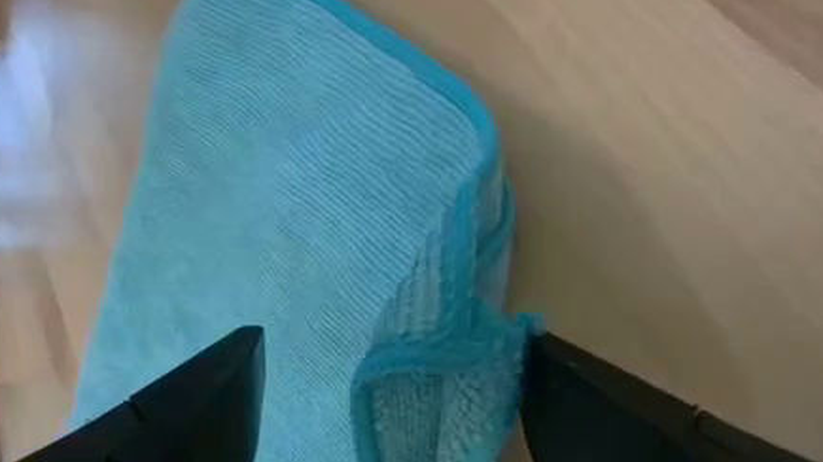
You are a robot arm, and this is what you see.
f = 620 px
<question>Before grasping the teal blue towel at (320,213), should you move the gripper right? True or false?</question>
<answer>false</answer>
<question>What vertical correction in the tool frame aligns the tool tip with the teal blue towel?</question>
<answer>That's 0.3 inches up, gripper frame.</answer>
<question>Along the gripper's axis, how far is the teal blue towel ahead of the jaws?</question>
<answer>Around 2.6 inches forward.</answer>
